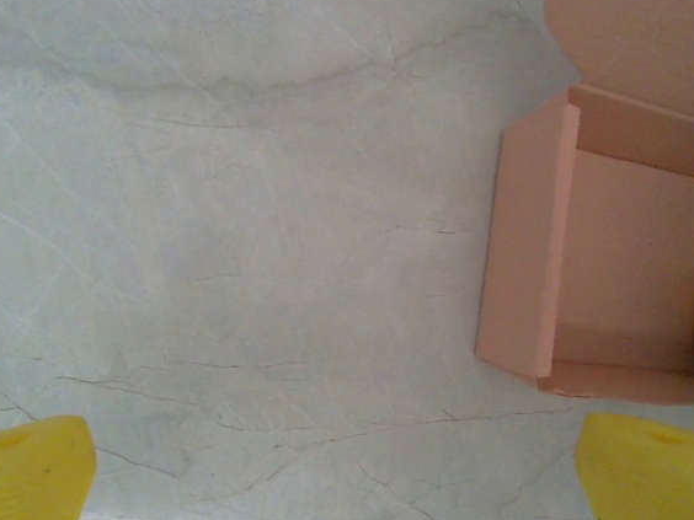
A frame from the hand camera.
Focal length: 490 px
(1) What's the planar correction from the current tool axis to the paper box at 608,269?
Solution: Right 12.8 centimetres / down 3.0 centimetres
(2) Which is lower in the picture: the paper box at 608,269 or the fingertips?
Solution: The fingertips
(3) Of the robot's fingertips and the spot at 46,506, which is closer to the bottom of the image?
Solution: The spot at 46,506
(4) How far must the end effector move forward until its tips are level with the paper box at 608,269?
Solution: Roughly 12.9 centimetres
